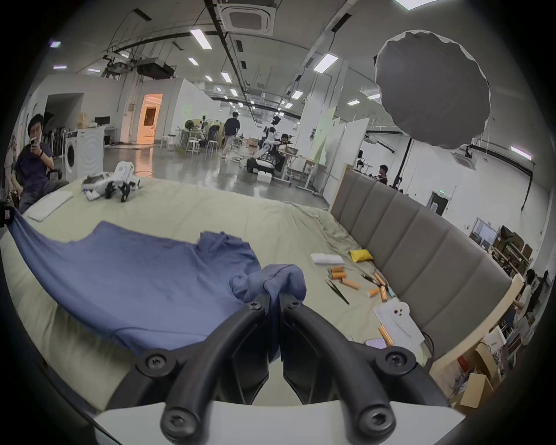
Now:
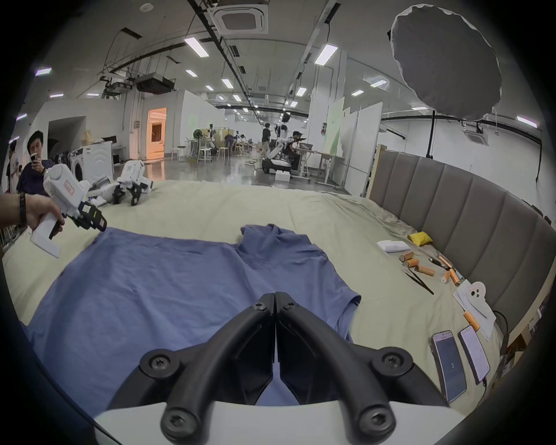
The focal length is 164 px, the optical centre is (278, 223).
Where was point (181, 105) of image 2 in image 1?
[177, 93]
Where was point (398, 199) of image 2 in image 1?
[352, 217]
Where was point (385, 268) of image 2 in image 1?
[307, 276]
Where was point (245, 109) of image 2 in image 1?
[240, 104]
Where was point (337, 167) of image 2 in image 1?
[319, 174]
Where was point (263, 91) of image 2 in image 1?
[261, 88]
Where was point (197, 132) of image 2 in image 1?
[188, 123]
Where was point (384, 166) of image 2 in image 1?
[346, 185]
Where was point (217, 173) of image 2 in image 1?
[203, 167]
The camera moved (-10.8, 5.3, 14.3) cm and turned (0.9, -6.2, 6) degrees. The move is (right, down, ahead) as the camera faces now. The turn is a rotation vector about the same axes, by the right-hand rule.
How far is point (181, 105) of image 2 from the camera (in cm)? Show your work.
Same point in image 1: (177, 93)
Lens distortion: too large to triangulate
Depth ≈ 464.8 cm
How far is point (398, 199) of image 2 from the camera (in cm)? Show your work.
Same point in image 1: (352, 217)
Lens distortion: too large to triangulate
Depth ≈ 70.8 cm
